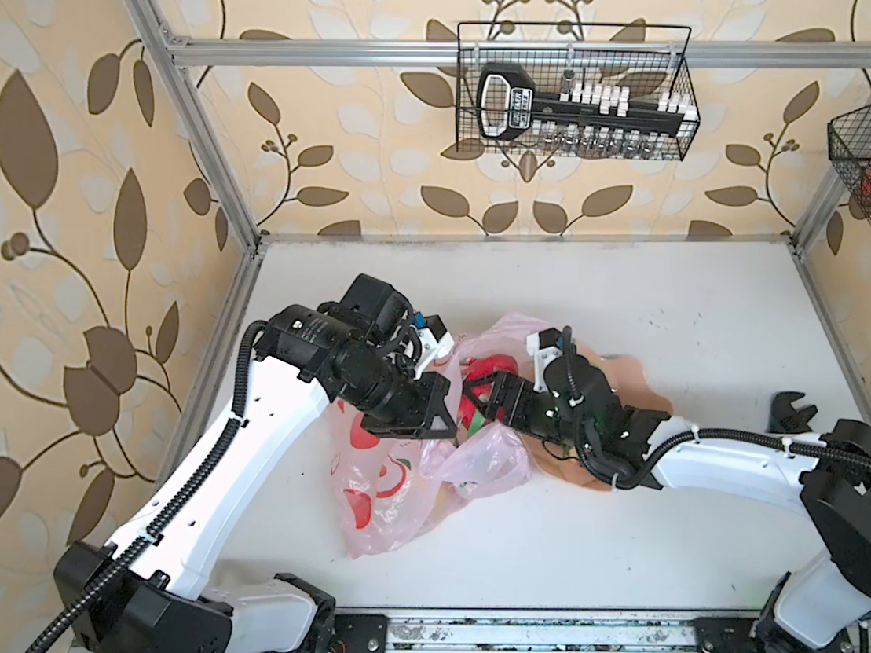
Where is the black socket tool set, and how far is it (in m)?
(580, 119), 0.859 m
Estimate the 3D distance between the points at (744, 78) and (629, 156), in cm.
27.3
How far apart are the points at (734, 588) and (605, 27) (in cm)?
85.2
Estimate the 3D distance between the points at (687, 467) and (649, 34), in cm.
67.9
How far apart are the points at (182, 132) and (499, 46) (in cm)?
58.1
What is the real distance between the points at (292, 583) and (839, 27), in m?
1.118
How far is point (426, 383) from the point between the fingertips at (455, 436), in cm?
10.6
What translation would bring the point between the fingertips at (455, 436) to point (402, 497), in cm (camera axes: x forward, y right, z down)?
4.4, -7.1, 8.9
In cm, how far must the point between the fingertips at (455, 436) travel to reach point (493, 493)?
12.6
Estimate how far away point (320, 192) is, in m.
1.181
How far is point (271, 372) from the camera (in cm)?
48.8
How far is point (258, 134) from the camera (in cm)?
107.3
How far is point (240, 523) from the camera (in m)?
0.414
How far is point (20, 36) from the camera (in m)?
0.678
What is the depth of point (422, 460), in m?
0.678
